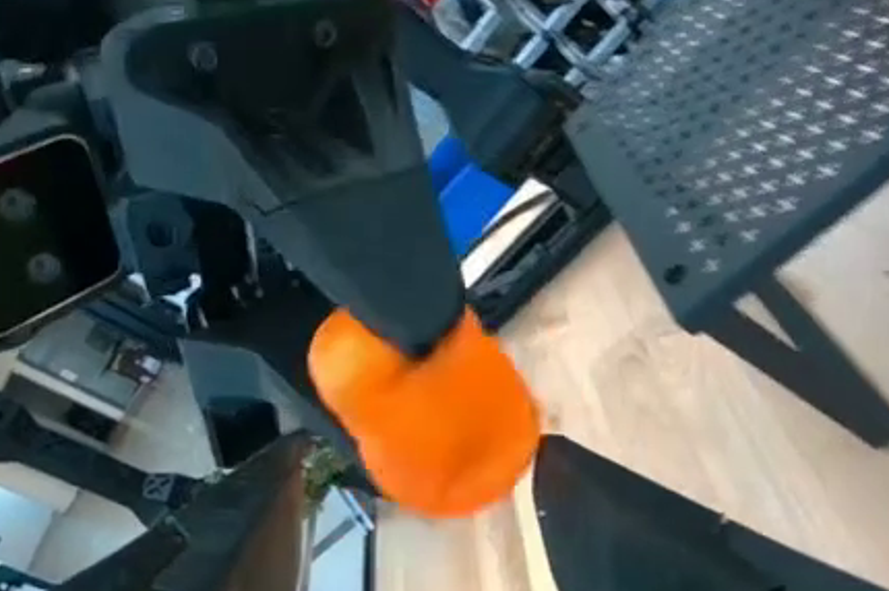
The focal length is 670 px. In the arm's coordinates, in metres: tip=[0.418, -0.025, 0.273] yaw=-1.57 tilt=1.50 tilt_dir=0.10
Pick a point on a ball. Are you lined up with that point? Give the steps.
Ball: at (426, 414)
Going straight down, the gripper lands at: (417, 461)
Gap right in the picture ≈ 0.007 m
Gap up in the picture ≈ 0.002 m
Picture right, in the arm's axes = (cos(yaw), sin(yaw)) = (cos(-1.57), sin(-1.57)) = (0.001, -1.000)
Picture up, in the arm's axes = (-sin(yaw), cos(yaw)) = (1.000, 0.001)
Move = gap right * picture right + gap up * picture up = 0.007 * (0.001, -1.000) + 0.002 * (1.000, 0.001) = (0.002, -0.007) m
Goal = tip + move = (0.418, -0.025) + (0.002, -0.007) = (0.420, -0.032) m
Distance to move = sqrt(0.002^2 + (-0.007)^2) = 0.007 m
Lined up (within 0.02 m)? 0.007 < 0.02, so yes
